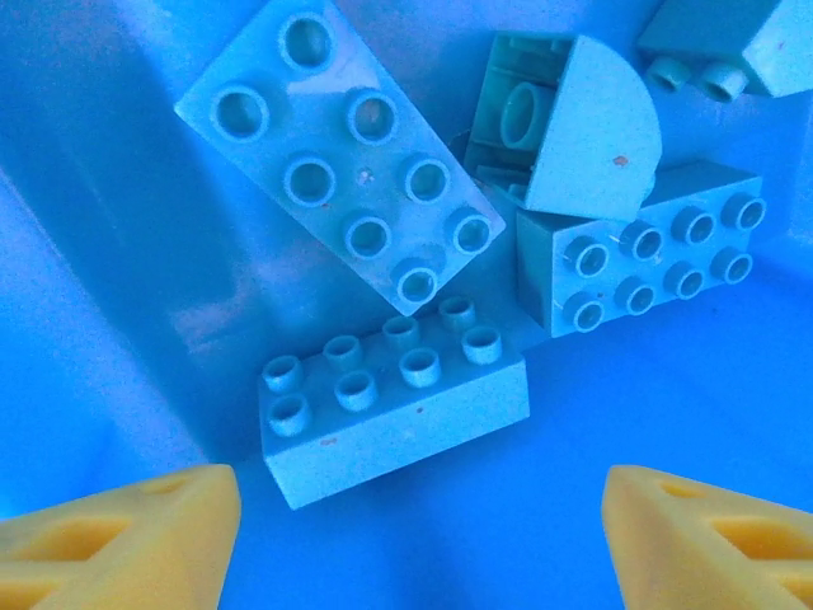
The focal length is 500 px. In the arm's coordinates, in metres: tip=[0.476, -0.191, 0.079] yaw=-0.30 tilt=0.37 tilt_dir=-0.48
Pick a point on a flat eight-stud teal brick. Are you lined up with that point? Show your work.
Flat eight-stud teal brick: pixel (394, 400)
Spot straight below the gripper: (380, 410)
Error right in the image ≈ 0.004 m
Error up in the image ≈ 0.001 m
Image right, in the arm's axes = (cos(yaw), sin(yaw)) = (cos(-0.30), sin(-0.30)) = (0.955, -0.296)
Image up, in the arm's axes = (-sin(yaw), cos(yaw)) = (0.296, 0.955)
Move = error right × image right + error up × image up = 0.004 × (0.955, -0.296) + 0.001 × (0.296, 0.955) = (0.004, 0.000) m
Goal = tip + move = (0.476, -0.191) + (0.004, 0.000) = (0.480, -0.191) m
Length of the move = √(0.004² + 0.000²) = 0.004 m
Lined up (within 0.02 m)? 0.004 < 0.02, so yes
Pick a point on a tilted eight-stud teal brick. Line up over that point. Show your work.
Tilted eight-stud teal brick: pixel (337, 140)
Spot straight below the gripper: (380, 410)
Error right in the image ≈ -0.003 m
Error up in the image ≈ 0.059 m
Image right, in the arm's axes = (cos(yaw), sin(yaw)) = (cos(-0.30), sin(-0.30)) = (0.955, -0.296)
Image up, in the arm's axes = (-sin(yaw), cos(yaw)) = (0.296, 0.955)
Move = error right × image right + error up × image up = -0.003 × (0.955, -0.296) + 0.059 × (0.296, 0.955) = (0.015, 0.057) m
Goal = tip + move = (0.476, -0.191) + (0.015, 0.057) = (0.491, -0.134) m
Length of the move = √(0.015² + 0.057²) = 0.059 m
Already lined up (within 0.02 m)? 0.059 ≥ 0.02, so no
